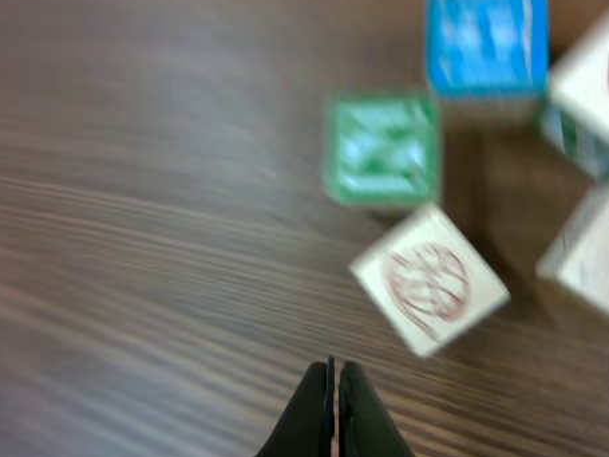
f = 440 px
Check: the point at (93,304) nearer than 5 inches to camera?
(A) Yes (B) No
(B) No
What's the z-distance of the point at (491,359) from the camera?
(A) 5.3 inches (B) 11.2 inches (C) 50.6 inches (D) 23.8 inches
(A) 5.3 inches
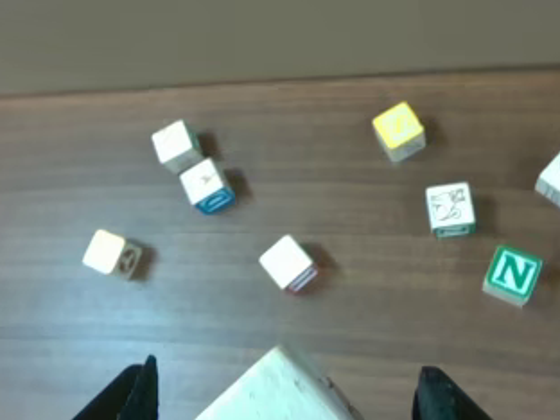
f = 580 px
Check: the point at (187,191) nearer than 40 inches to camera?
(A) Yes (B) No
(A) Yes
What's the z-distance of the point at (480,295) from the camera?
(A) 40.5 inches (B) 25.9 inches (C) 16.6 inches
(C) 16.6 inches
